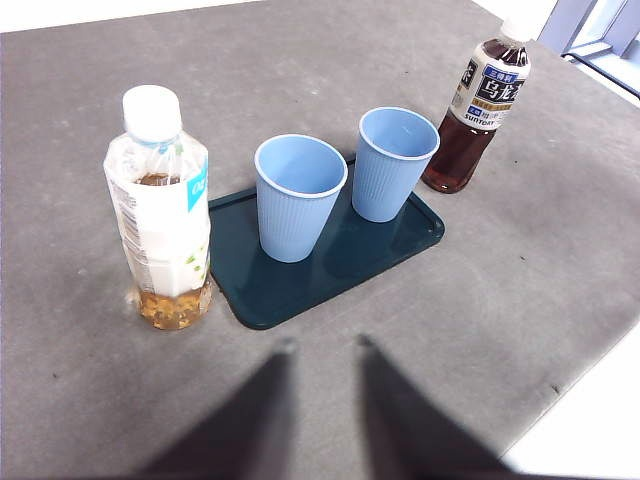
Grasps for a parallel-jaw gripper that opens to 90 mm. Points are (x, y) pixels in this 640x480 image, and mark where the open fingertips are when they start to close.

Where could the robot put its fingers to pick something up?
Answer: [[89, 135], [230, 158]]

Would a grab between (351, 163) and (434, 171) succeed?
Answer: Yes

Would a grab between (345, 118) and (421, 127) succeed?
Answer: No

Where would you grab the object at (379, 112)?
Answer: [[351, 138], [432, 166]]

